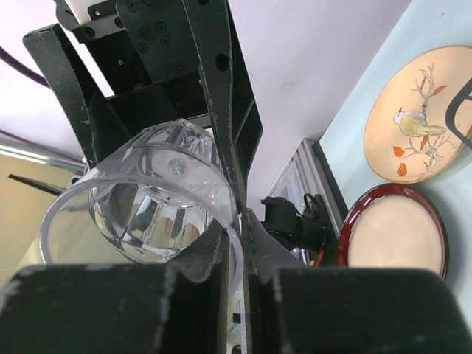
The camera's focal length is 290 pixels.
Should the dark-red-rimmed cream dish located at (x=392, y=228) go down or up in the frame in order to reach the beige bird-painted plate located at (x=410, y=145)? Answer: up
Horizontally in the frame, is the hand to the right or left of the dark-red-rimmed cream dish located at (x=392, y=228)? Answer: left
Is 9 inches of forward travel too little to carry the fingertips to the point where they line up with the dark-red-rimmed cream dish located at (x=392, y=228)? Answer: no
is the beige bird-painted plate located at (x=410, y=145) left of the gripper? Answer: no
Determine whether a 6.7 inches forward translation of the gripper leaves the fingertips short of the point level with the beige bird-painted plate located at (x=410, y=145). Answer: yes
